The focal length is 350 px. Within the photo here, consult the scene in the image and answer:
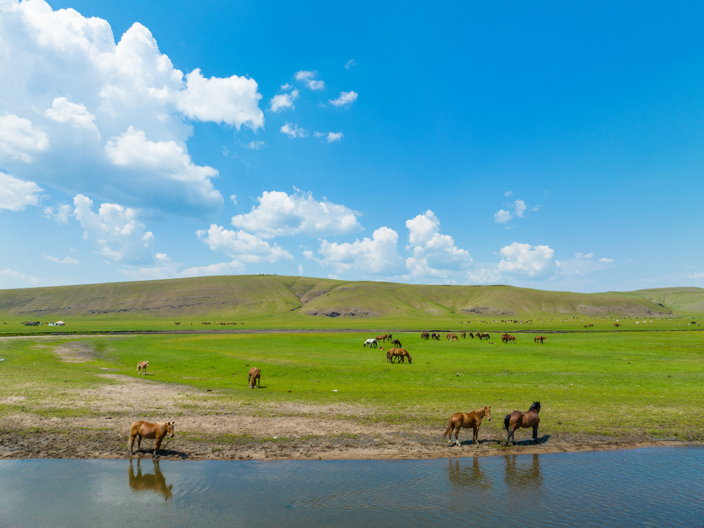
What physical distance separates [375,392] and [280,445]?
1136 cm

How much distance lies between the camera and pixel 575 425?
59.5 ft

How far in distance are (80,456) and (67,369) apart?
1080 inches

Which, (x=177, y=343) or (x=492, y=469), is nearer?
(x=492, y=469)

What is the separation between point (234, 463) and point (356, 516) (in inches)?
240

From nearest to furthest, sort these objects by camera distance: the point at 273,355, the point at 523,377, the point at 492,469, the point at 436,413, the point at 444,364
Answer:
1. the point at 492,469
2. the point at 436,413
3. the point at 523,377
4. the point at 444,364
5. the point at 273,355

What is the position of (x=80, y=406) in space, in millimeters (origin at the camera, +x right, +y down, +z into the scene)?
(-16663, 8764, 21480)

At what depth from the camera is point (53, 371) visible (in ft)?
111

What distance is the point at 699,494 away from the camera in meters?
11.5

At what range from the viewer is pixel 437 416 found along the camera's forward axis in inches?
766

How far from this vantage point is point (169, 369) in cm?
3733

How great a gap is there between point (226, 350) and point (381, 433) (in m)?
41.0

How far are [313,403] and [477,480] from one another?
1213 cm

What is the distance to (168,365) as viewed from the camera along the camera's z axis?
1555 inches

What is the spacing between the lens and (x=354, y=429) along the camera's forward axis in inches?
692

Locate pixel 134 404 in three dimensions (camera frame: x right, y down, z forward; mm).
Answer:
(-13682, 8906, 22013)

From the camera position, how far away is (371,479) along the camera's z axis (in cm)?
1249

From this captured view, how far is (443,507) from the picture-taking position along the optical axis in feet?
35.1

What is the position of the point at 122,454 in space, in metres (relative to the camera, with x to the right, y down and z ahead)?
(-9.62, 8.03, 14.68)

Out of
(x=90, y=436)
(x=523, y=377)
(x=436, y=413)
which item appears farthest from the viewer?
(x=523, y=377)

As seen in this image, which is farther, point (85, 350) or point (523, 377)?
point (85, 350)

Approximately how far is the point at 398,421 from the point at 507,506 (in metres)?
8.42
